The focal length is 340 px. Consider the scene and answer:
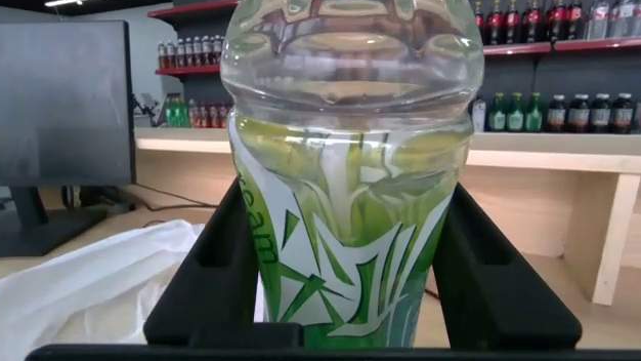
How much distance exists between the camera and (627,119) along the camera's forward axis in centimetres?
143.3

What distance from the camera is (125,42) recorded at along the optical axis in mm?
559

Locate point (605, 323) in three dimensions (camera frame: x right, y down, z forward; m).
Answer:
(0.298, 0.149, 0.353)

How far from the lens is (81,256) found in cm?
36.3

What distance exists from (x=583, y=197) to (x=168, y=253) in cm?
53.7

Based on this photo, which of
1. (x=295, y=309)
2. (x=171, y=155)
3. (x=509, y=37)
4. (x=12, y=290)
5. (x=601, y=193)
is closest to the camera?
(x=295, y=309)

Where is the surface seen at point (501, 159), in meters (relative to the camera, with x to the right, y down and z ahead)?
(0.213, -0.025, 0.396)

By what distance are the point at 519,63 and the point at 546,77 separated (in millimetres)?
140

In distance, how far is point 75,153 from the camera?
578 millimetres

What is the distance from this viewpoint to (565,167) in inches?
14.54

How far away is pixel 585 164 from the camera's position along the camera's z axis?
360mm

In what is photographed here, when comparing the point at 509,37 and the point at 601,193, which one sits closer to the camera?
the point at 601,193

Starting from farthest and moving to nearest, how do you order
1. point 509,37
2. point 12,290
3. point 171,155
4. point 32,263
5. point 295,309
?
1. point 509,37
2. point 171,155
3. point 32,263
4. point 12,290
5. point 295,309

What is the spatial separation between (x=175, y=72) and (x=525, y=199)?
1933 mm

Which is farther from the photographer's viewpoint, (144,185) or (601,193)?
(144,185)

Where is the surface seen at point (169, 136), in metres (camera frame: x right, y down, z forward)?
(-0.267, -0.077, 0.590)

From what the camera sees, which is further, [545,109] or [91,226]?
[545,109]

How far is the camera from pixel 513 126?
1.61m

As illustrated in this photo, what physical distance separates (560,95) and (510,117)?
8.99 inches

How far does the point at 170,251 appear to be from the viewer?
427 millimetres

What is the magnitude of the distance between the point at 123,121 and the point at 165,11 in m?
1.63

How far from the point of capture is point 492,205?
496 millimetres

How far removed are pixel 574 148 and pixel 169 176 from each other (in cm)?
69.3
